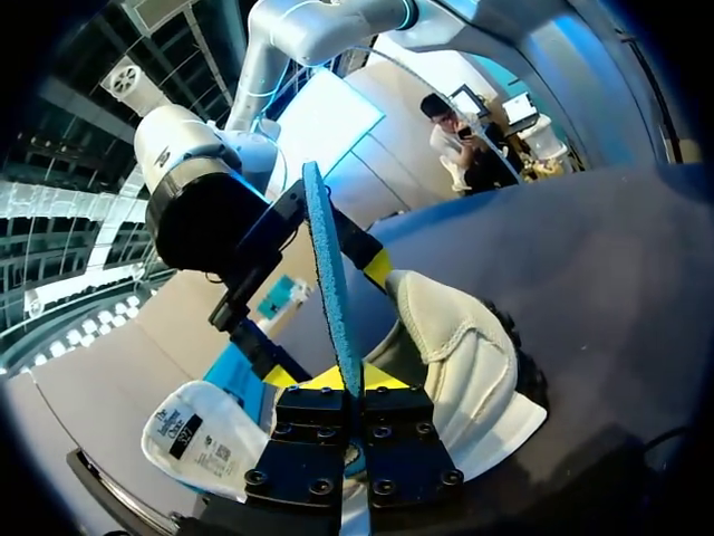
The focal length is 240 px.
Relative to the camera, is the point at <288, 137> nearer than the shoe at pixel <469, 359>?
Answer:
No
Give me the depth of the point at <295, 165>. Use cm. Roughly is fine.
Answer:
I'd say 180 centimeters.
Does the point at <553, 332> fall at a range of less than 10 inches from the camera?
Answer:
Yes
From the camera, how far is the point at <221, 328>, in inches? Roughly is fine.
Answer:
The depth is 6 inches.
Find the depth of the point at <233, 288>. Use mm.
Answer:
Around 160 millimeters.
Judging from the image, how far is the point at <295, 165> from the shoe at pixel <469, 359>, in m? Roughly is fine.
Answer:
That's roughly 2.03 meters.
